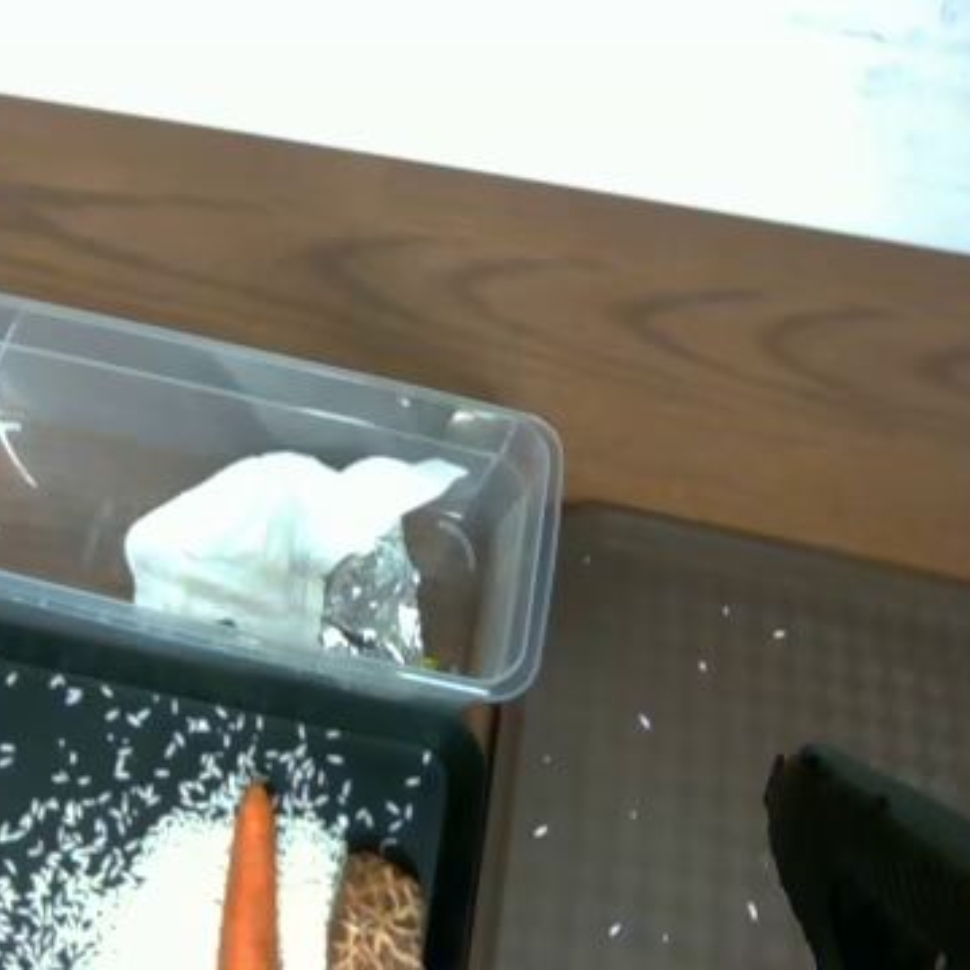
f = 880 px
For alignment with the orange carrot, would you move the gripper left or right?
Answer: left
sideways move needed to align with the white napkin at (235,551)? A rough figure will do. Spell it out.
Answer: six centimetres left
How far away along the pointing direction is the orange carrot from the gripper fingertips? A rough figure will do. Spell it out.
Answer: eighteen centimetres
Find the depth of the white napkin. A rough figure will do. Spell it out.
Answer: forty-three centimetres
Up or down in the image to point at the orange carrot?
Answer: down
